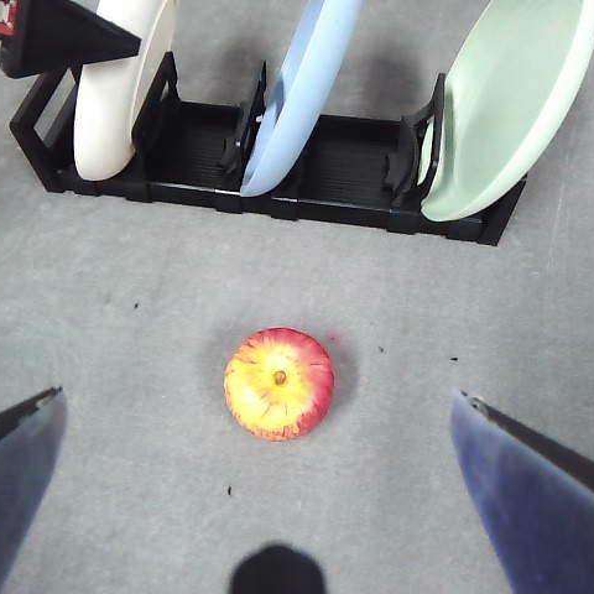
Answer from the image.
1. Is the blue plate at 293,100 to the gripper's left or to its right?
right
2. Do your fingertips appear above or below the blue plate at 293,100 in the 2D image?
below
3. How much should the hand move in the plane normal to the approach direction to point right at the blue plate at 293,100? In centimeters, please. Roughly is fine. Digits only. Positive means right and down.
(1, -6)
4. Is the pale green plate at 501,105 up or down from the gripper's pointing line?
up
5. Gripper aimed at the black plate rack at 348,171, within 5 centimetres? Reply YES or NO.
NO
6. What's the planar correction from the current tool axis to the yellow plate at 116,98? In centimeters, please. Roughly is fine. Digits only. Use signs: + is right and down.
(-10, -6)
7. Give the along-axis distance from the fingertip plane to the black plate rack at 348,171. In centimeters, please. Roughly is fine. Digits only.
39
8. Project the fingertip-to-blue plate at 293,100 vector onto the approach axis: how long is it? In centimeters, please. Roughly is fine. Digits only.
25
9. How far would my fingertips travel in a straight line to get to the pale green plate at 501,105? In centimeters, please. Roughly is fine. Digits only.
39
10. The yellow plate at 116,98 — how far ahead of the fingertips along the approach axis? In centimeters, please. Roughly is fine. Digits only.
29
